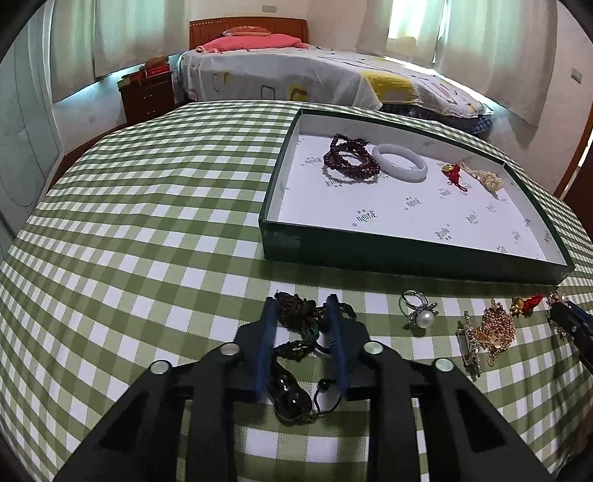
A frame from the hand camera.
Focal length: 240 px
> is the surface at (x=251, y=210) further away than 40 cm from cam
no
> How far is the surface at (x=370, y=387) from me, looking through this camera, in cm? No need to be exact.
Depth: 6 cm.
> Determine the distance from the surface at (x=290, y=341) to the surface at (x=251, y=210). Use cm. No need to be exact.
About 11 cm, straight-line.
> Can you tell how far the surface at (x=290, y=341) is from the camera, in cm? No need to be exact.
That's 12 cm.
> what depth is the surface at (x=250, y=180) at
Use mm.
Somewhere near 210 mm.
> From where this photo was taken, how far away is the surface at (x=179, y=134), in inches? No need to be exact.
11 in, roughly.
